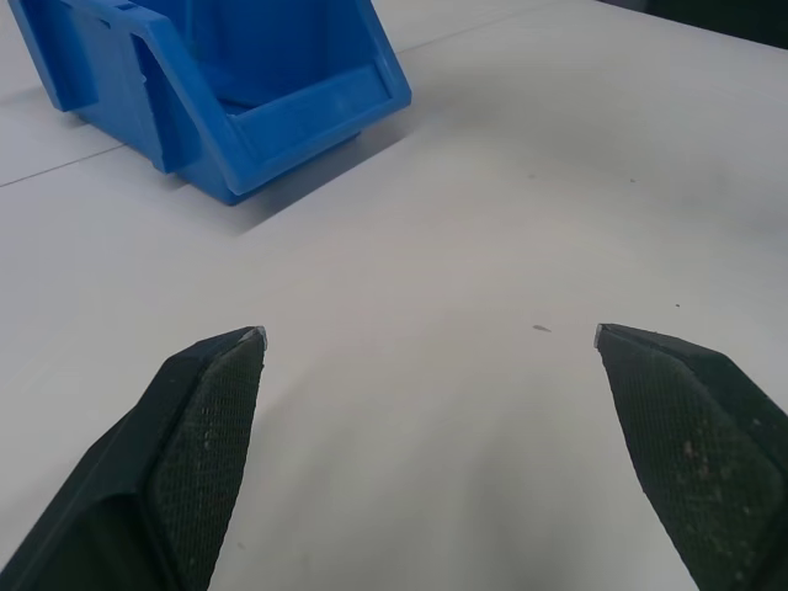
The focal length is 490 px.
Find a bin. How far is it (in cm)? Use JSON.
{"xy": [163, 89], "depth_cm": 19.3}
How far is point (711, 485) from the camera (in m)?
0.067
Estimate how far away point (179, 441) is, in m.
0.064
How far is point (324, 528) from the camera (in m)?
0.126
